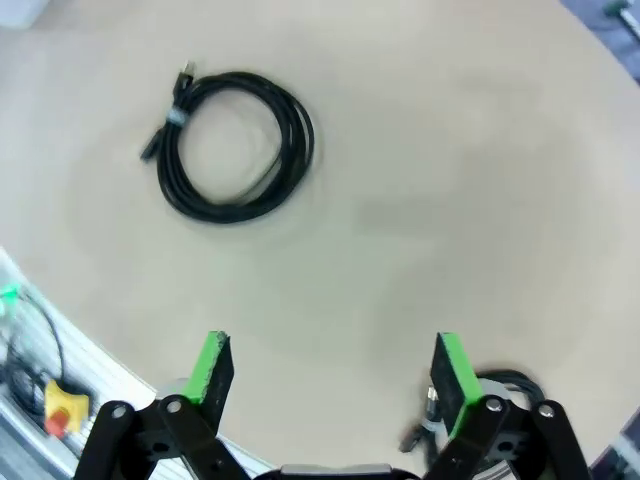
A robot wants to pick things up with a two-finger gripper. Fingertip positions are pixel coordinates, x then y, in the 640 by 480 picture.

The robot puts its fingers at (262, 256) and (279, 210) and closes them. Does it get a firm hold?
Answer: No

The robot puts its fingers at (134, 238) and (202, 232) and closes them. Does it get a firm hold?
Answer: No

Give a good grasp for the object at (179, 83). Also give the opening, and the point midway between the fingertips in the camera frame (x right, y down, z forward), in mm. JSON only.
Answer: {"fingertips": [[199, 231], [214, 185]], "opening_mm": 43, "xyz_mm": [-101, -34, 305]}

